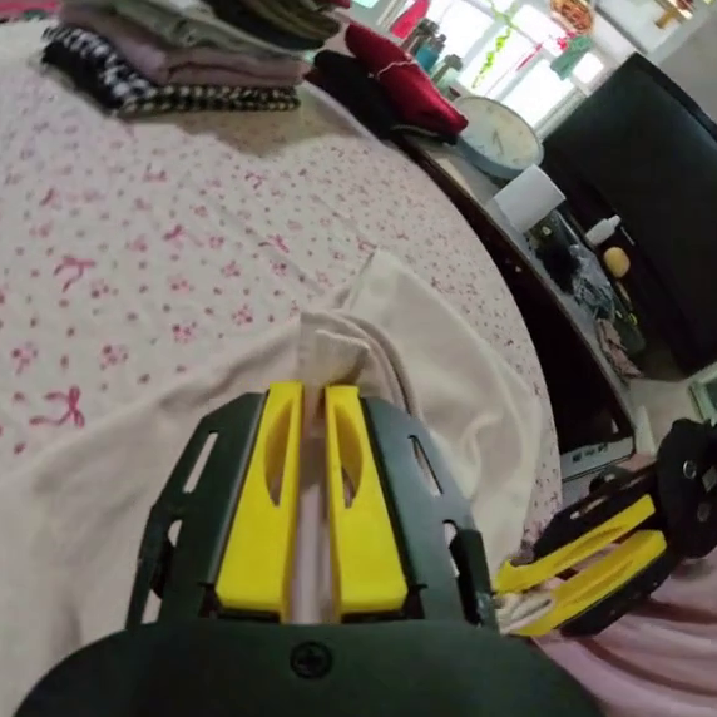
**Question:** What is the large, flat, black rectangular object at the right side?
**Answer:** A TV or monitor screen

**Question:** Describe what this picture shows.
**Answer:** Two grippers with yellow fingers are handling a pale piece of fabric on a bed, with folded clothes and a cluttered stand holding a dark screen in the background.

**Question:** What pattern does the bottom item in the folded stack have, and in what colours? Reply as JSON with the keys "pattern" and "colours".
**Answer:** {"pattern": "checked", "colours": ["black", "white"]}

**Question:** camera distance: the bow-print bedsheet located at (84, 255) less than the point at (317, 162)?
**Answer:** yep

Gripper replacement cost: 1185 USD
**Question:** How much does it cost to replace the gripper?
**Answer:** Replacing the gripper costs 1185 USD.

